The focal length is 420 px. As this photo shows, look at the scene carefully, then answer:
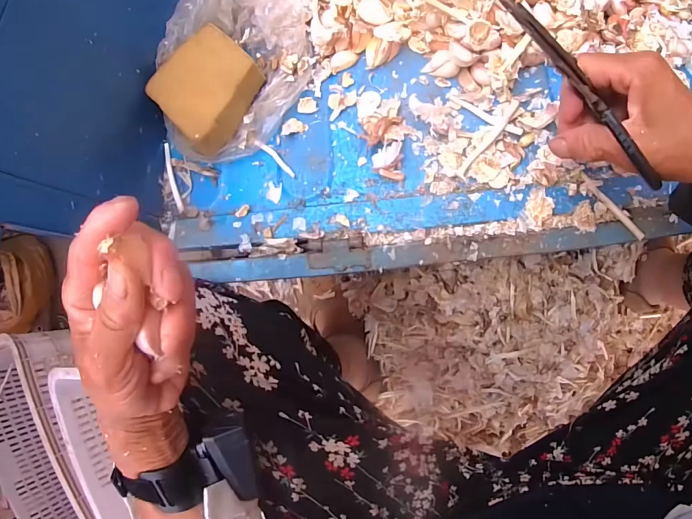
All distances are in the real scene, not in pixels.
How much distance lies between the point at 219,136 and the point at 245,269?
0.385 feet

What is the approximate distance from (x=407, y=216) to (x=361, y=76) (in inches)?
5.23

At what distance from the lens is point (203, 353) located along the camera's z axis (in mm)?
291

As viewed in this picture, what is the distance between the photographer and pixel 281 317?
14.76 inches

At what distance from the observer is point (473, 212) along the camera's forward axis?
1.054 feet

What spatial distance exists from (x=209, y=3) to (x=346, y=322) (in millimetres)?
481

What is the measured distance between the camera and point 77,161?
0.26m

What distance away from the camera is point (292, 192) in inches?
13.86

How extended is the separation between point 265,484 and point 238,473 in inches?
2.11

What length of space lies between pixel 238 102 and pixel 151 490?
0.31m

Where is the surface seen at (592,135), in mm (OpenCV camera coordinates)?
(145, -71, 210)

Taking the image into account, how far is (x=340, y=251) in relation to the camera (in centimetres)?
33.6

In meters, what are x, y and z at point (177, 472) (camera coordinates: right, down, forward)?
(-0.115, 0.141, 0.234)

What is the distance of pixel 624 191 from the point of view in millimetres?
294

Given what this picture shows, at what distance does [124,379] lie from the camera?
0.18m

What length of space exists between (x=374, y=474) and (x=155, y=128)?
0.37 meters

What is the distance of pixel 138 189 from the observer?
1.104 ft

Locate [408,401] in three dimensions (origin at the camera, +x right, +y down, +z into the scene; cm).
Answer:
(9.4, 23.4, 65.5)
